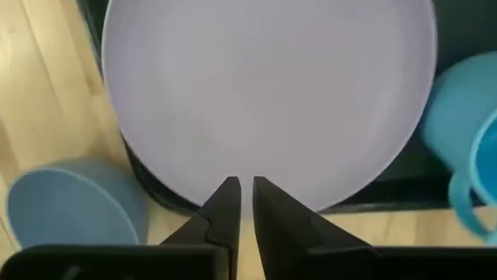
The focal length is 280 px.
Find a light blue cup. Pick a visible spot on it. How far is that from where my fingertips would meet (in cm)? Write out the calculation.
Where the fingertips would meet: at (246, 186), depth ≈ 10.9 cm
Light blue cup: at (459, 122), depth ≈ 17.6 cm
Ahead = object depth − fingertip depth = 17.6 − 10.9 = 6.7 cm
Right of the fingertips ≈ 14.0 cm
Down from the fingertips ≈ -2.8 cm
Total distance = √(ahead² + right² + down²) = √(6.7² + 14.0² + (-2.8)²) = 15.8 cm
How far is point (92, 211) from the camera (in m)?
0.345
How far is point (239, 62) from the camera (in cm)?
25.2
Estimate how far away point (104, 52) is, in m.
0.235
